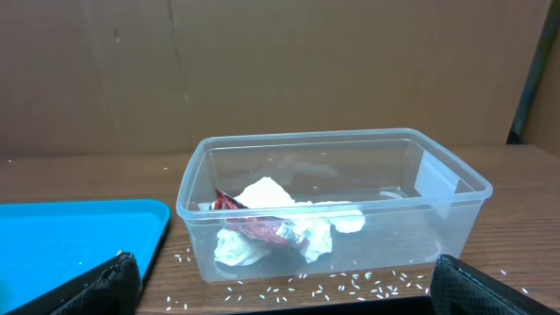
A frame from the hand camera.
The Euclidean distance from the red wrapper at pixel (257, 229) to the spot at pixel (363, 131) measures 9.5 inches.
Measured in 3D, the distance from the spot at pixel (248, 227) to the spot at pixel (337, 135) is 8.5 inches.
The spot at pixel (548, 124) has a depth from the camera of 24.1 inches.
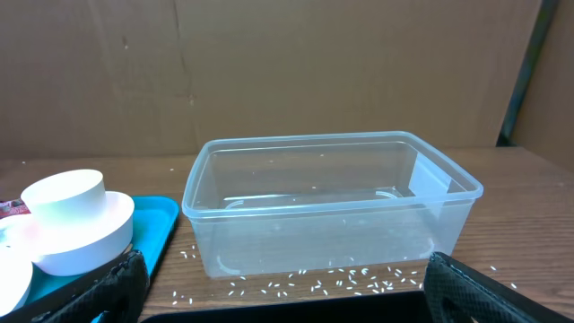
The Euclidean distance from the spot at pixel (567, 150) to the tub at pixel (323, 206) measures 22.8 inches.
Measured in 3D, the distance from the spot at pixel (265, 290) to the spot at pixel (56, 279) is 9.0 inches.
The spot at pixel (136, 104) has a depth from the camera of 23.1 inches.
